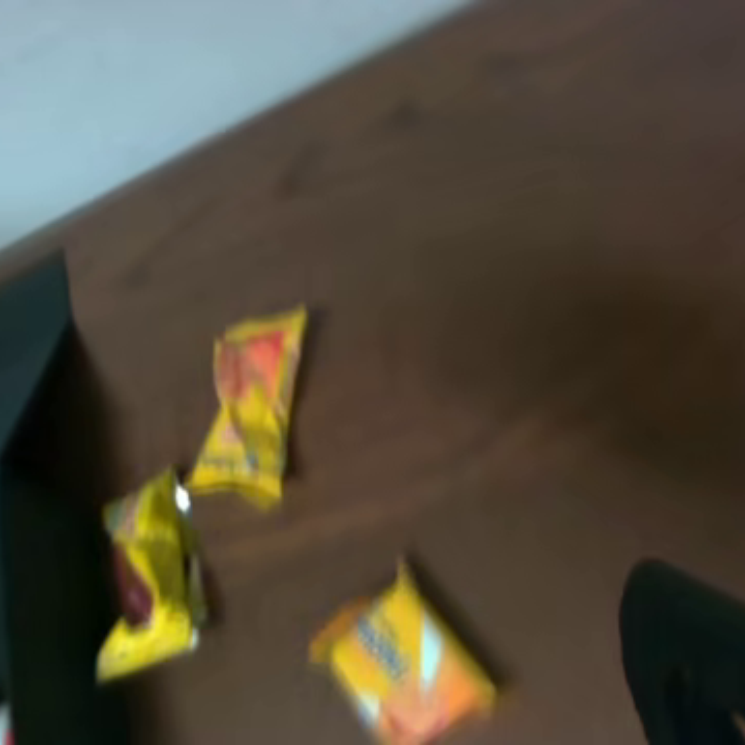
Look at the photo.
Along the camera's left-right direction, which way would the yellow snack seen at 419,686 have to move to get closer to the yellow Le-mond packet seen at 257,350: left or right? Left
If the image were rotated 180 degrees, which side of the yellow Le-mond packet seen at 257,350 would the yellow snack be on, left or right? Left
